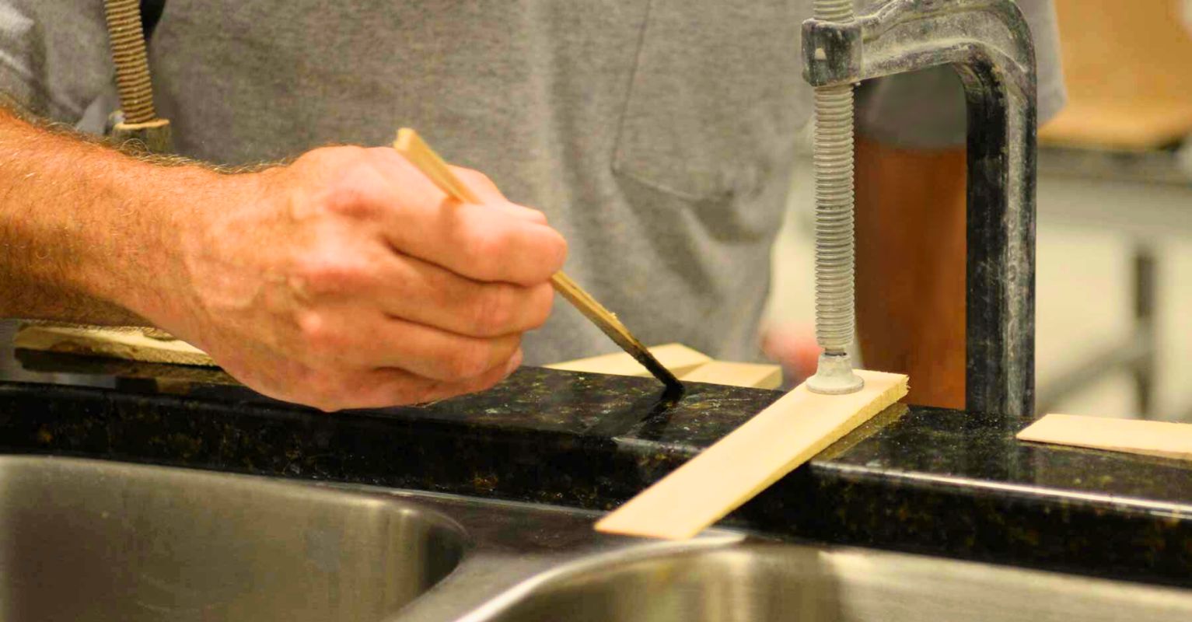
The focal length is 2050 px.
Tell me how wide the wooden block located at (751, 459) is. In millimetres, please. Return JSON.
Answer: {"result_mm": 37}
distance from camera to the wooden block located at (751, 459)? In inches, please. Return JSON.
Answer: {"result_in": 24.8}
